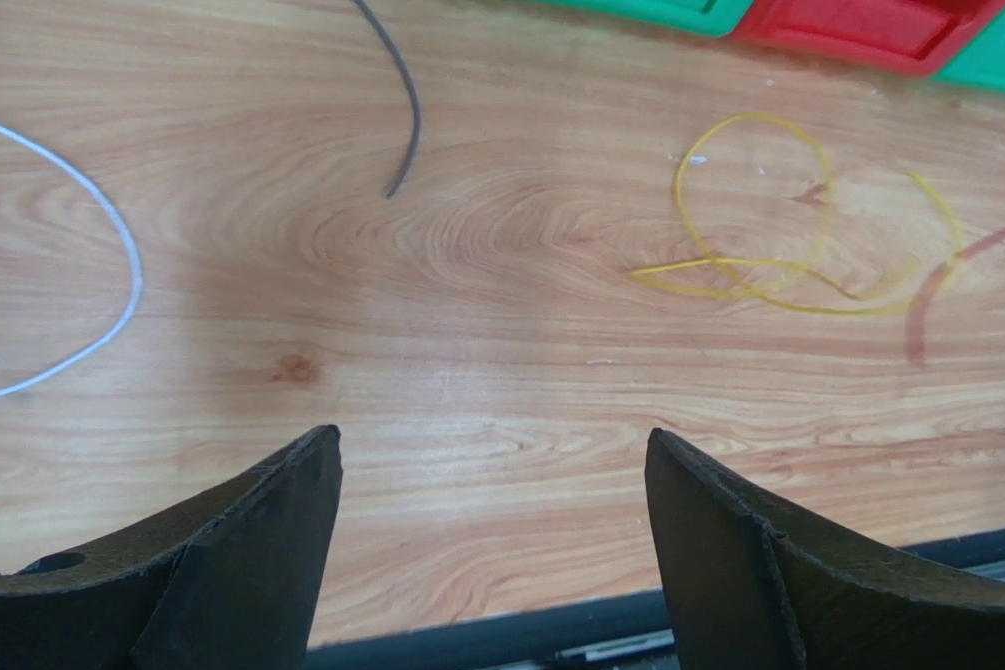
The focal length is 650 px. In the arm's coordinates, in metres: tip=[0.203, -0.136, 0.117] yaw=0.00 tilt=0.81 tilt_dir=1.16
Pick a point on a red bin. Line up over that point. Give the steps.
Red bin: at (902, 36)
Going straight down, the gripper lands at: (379, 373)
Offset right in the image ~ 0.221 m
Offset up in the image ~ 0.144 m
Image right, in the arm's axes = (cos(yaw), sin(yaw)) = (cos(0.00), sin(0.00)) = (1.000, 0.000)
Image up, in the arm's axes = (-sin(yaw), cos(yaw)) = (0.000, 1.000)
Move = offset right * image right + offset up * image up = 0.221 * (1.000, 0.000) + 0.144 * (0.000, 1.000) = (0.221, 0.144) m
Goal = tip + move = (0.203, -0.136) + (0.221, 0.144) = (0.424, 0.008) m
Length of the move = sqrt(0.221**2 + 0.144**2) = 0.264 m
Already lined up (within 0.02 m)? 0.264 >= 0.02, so no
